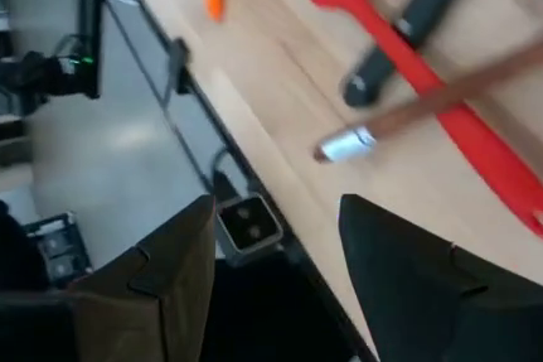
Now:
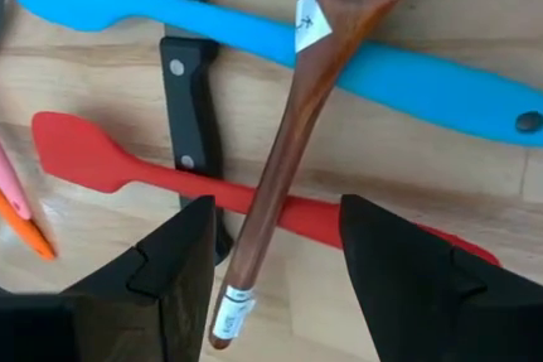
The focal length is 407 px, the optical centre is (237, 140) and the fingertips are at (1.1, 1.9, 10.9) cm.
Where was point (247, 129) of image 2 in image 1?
[467, 33]
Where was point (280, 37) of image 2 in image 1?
out of view
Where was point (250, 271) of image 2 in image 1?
[388, 126]
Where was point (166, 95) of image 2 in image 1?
out of view
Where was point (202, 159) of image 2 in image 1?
[415, 32]
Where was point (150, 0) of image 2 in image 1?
out of view
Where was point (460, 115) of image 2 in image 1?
out of view
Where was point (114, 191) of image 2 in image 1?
[324, 7]
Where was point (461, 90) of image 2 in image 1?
out of view
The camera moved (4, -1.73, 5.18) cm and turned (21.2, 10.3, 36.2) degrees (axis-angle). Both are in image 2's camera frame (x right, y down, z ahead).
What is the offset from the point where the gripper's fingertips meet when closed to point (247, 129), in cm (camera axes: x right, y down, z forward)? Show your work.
Match in image 1: (467, 33)
Lens distortion: small
Without the rotation = (467, 33) rotated by (-21.2, -10.3, -36.2) degrees = (321, 100)
Shift in x = 321 - 247 = 74 px
Pixels from centre = 321 - 237 = 84 px
Depth = (focal length * move right - pixels from centre * move ahead) / shift = (407 * 4 - 84 * 5.18) / 74 = (1628 - 435.12) / 74 = 1192.88 / 74 = 16.1 cm
Right of the camera = (x - centre x) * depth / focal length = (247 - 237) * 16.1 / 407 = 0.4 cm
Down from the camera = (y - centre y) * depth / focal length = (129 - 140) * 16.1 / 407 = -0.4 cm
From the fingertips = (right, down, depth) - fingertips = (0.4, -0.4, 16.1) - (1.1, 1.9, 10.9) = (-0.7, -2.3, 5.2) cm
If I closed now, would that point be between the fingertips? no
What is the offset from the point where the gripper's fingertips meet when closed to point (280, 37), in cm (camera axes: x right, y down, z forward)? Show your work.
Match in image 1: out of view, so can't triangulate
Depth by eye: about 12.4 cm
Right of the camera = (x - centre x) * depth / focal length = (280 - 237) * 12.4 / 407 = 1.3 cm
Down from the camera = (y - centre y) * depth / focal length = (37 - 140) * 12.4 / 407 = -3.1 cm
From the fingertips = (right, down, depth) - fingertips = (1.3, -3.1, 12.4) - (1.1, 1.9, 10.9) = (0.2, -5.0, 1.5) cm
If I closed now, would that point be between the fingertips? no
